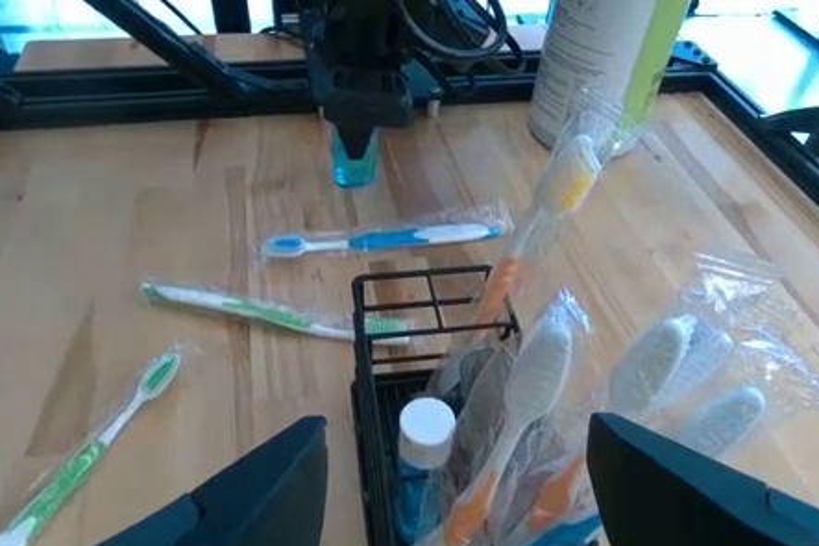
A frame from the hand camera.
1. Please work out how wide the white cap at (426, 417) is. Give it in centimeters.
2.0 cm
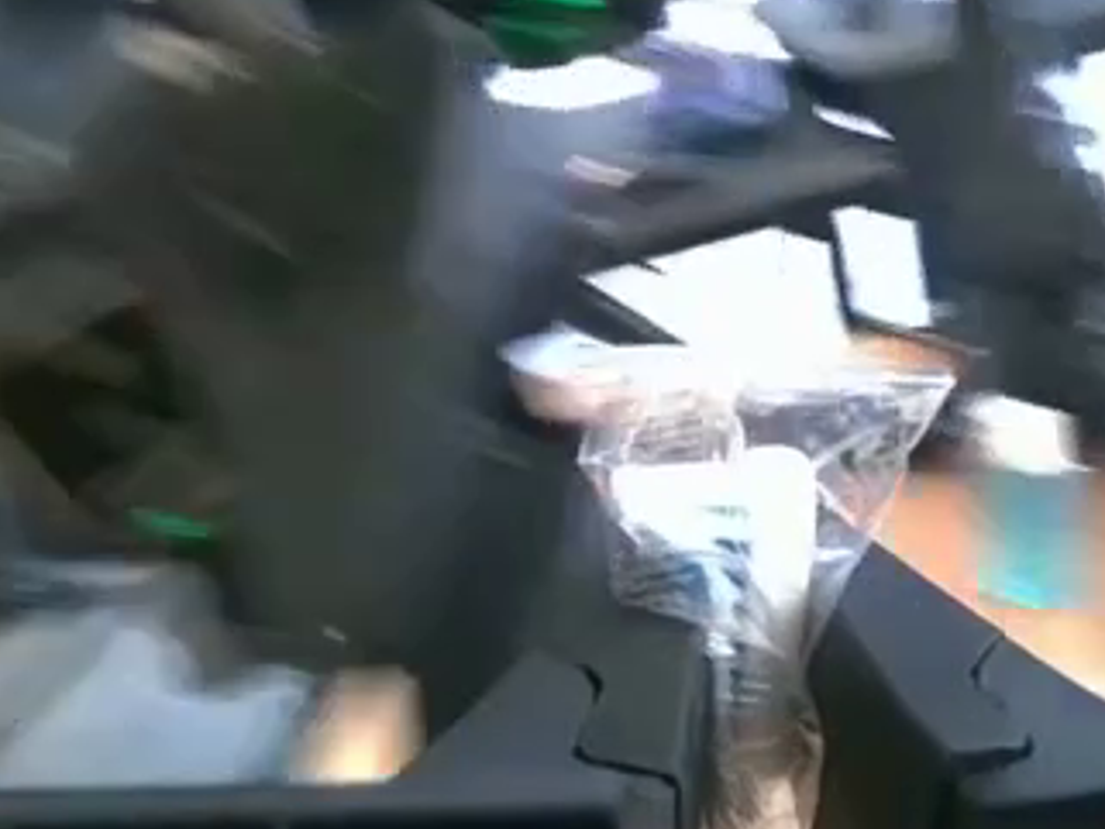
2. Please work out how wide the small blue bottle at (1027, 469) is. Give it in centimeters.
4.1 cm
